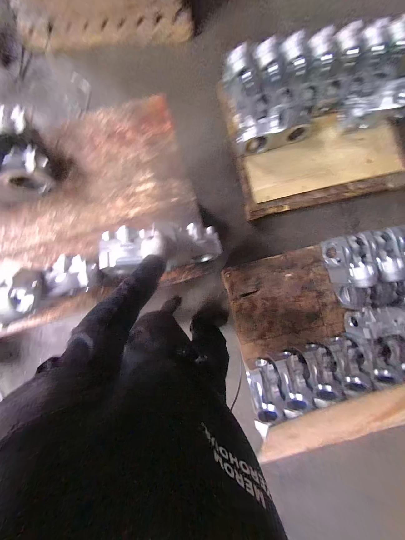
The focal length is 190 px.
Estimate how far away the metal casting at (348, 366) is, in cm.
102.5
